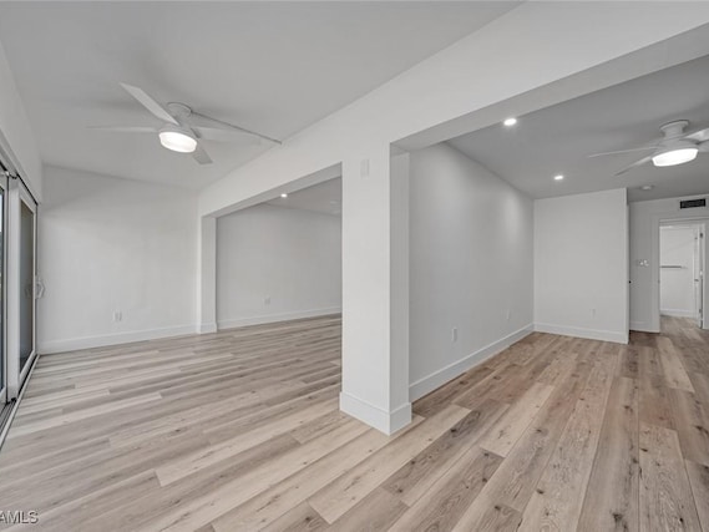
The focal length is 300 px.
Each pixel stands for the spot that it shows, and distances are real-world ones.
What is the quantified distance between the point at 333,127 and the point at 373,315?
1.63 metres

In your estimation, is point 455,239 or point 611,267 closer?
point 455,239

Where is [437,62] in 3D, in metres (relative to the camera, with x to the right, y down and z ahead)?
(0.51, -1.25, 1.84)

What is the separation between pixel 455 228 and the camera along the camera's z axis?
10.7 ft

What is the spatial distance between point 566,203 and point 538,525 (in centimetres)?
540

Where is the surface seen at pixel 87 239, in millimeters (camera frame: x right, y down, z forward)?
(-3859, -377, 4236)

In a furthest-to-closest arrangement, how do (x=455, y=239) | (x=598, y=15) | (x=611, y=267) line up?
(x=611, y=267) > (x=455, y=239) > (x=598, y=15)

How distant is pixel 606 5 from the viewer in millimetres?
1276

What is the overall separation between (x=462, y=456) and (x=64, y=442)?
2651mm

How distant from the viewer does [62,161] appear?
12.4 feet

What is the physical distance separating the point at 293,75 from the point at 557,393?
354 centimetres

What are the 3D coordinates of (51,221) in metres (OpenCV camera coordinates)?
(-4.13, -0.61, 3.98)

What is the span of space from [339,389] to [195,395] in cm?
133

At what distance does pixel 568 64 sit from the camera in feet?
4.49

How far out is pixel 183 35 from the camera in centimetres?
170

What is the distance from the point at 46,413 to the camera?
2.37 metres

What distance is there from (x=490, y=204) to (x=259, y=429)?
146 inches

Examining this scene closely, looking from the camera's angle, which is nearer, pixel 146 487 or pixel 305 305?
pixel 146 487

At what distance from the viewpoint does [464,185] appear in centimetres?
343

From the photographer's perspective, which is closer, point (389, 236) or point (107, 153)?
point (389, 236)

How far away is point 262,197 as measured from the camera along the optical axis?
3780 mm

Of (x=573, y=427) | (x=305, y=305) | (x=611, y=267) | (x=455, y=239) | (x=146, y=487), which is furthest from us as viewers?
(x=305, y=305)

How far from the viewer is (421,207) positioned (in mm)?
2815
